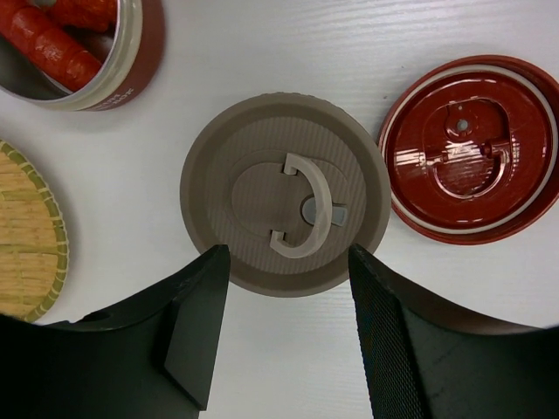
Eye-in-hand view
Which half of the photo would you search to find the part of the round yellow woven plate located at (33, 242), left or right?
Answer: Left
If a cursor moved straight across the picture from left to right, would it pass the red lid located at (468, 141) before the round grey lid located at (286, 183)?
Answer: No
Pick the item nearer the photo's right edge: the round grey lid located at (286, 183) or the red lid located at (468, 141)?
Answer: The red lid
